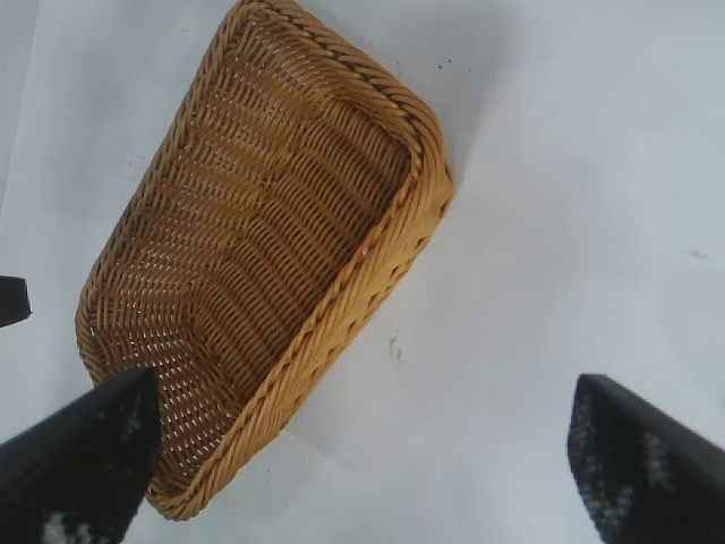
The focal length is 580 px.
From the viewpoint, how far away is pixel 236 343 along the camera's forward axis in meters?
0.41

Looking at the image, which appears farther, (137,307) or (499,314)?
(137,307)

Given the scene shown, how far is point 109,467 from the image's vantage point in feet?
0.33

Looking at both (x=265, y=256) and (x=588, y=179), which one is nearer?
(x=588, y=179)

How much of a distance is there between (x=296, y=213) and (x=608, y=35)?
0.21m

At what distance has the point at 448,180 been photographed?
306mm

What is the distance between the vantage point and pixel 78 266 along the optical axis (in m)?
0.54

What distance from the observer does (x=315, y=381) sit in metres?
0.36

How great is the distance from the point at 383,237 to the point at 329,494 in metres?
0.18

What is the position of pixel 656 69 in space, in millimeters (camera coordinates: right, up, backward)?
(140, 92, -287)

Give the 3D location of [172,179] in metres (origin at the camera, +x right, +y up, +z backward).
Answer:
(-0.126, 0.052, -0.381)

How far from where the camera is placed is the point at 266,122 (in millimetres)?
391

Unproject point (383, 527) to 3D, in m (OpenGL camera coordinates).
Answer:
(0.009, -0.157, -0.347)

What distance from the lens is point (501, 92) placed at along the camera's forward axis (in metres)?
0.33

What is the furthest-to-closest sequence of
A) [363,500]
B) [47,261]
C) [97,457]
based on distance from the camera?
[47,261], [363,500], [97,457]

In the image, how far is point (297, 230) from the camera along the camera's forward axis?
1.293 ft

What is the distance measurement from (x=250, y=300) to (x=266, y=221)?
0.06 meters

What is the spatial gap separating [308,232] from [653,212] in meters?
0.20

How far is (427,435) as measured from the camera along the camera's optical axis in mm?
336

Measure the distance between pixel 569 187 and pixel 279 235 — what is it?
0.635ft

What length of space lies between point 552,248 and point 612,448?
211mm

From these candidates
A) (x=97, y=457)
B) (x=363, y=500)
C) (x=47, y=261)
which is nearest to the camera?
(x=97, y=457)

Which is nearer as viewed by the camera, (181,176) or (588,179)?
(588,179)
